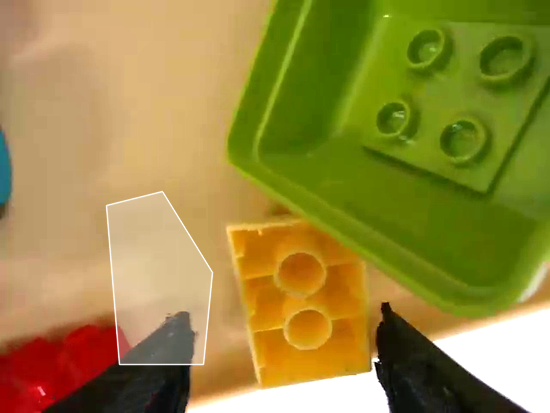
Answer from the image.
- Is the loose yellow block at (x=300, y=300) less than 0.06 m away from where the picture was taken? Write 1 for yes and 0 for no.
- 0
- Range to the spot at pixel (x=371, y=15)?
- About 0.085 m.
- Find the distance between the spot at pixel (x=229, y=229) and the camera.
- About 0.083 m.
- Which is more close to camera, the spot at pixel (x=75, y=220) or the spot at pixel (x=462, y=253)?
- The spot at pixel (x=462, y=253).
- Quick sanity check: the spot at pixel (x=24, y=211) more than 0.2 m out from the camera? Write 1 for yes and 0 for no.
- 0
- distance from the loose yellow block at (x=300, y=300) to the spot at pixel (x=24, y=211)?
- About 0.085 m.
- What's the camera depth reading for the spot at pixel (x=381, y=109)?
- About 0.082 m.
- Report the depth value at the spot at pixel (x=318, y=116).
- About 0.091 m.
